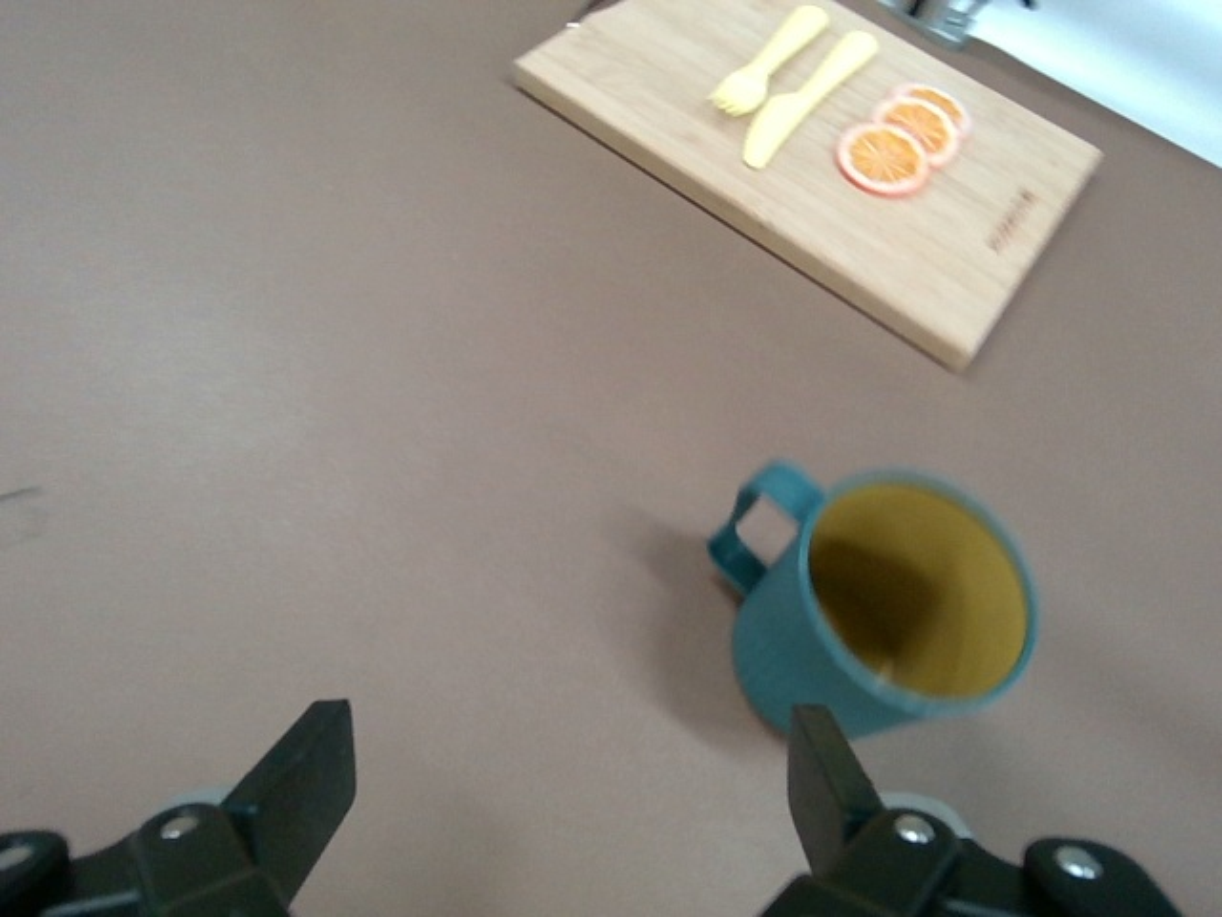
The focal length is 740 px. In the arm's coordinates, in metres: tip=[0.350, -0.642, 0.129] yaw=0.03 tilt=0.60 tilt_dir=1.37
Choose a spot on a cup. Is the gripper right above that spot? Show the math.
Cup: pixel (892, 616)
Spot straight below the gripper: (538, 798)
Gap right in the image ~ 0.148 m
Gap up in the image ~ 0.069 m
Image right, in the arm's axes = (cos(yaw), sin(yaw)) = (cos(0.03), sin(0.03)) = (1.000, 0.030)
Image up, in the arm's axes = (-sin(yaw), cos(yaw)) = (-0.030, 1.000)
Move = gap right * image right + gap up * image up = 0.148 * (1.000, 0.030) + 0.069 * (-0.030, 1.000) = (0.146, 0.073) m
Target = tip + move = (0.350, -0.642) + (0.146, 0.073) = (0.496, -0.569) m
Length of the move = sqrt(0.146**2 + 0.073**2) = 0.163 m
Lined up (within 0.02 m)? 0.163 >= 0.02, so no
